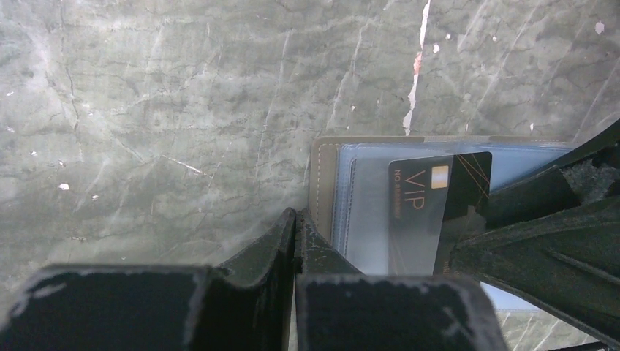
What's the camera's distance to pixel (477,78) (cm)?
The camera is 16.6 cm from pixel (477,78).
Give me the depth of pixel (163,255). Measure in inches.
It's 5.5 in away.
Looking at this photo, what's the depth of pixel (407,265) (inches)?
Maybe 6.6 in.
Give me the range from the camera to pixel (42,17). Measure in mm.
The camera is 109 mm from pixel (42,17).
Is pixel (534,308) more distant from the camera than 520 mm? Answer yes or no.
No
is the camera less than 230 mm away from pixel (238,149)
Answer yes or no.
Yes
